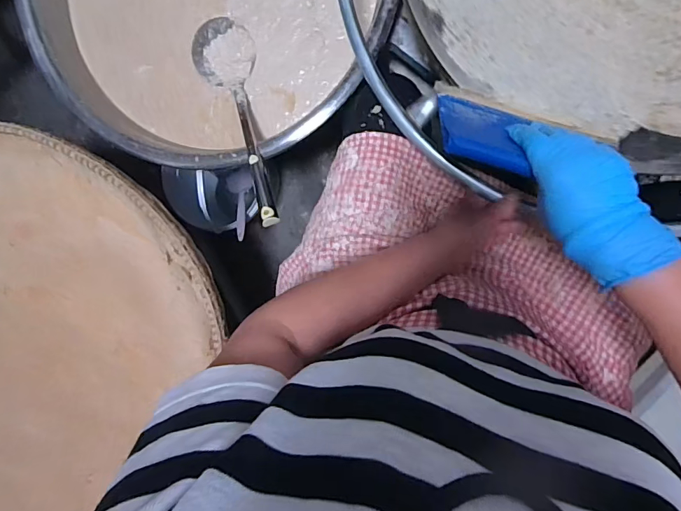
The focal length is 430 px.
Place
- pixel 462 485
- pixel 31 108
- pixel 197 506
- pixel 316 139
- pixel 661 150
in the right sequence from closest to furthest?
pixel 197 506 → pixel 462 485 → pixel 661 150 → pixel 316 139 → pixel 31 108

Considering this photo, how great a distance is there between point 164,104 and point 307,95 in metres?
0.257

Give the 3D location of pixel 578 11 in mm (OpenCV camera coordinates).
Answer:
(246, -252, 447)

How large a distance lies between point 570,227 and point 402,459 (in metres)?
0.235

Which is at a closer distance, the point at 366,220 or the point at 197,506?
the point at 197,506

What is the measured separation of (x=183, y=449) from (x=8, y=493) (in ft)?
2.831

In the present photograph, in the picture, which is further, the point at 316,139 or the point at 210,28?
the point at 316,139

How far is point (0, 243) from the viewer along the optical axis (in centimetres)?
72.0

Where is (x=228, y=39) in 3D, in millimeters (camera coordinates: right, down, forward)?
(-188, -362, 722)

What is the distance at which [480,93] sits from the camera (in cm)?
46.4

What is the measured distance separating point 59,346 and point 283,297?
58.8cm

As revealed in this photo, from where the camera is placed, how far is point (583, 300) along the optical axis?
535mm

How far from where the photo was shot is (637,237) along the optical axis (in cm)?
32.5

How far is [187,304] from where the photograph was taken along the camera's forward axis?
69.6cm

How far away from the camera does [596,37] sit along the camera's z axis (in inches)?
17.53

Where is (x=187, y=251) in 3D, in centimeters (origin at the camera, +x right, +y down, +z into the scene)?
(-23.9, -0.6, 67.1)

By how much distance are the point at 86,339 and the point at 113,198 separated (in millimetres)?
252

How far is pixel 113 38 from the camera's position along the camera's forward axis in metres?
0.733

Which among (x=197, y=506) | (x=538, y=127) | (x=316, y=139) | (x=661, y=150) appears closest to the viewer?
(x=197, y=506)

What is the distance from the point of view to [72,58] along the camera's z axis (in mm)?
726

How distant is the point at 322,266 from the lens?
0.523m

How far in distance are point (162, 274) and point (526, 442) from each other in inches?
23.96
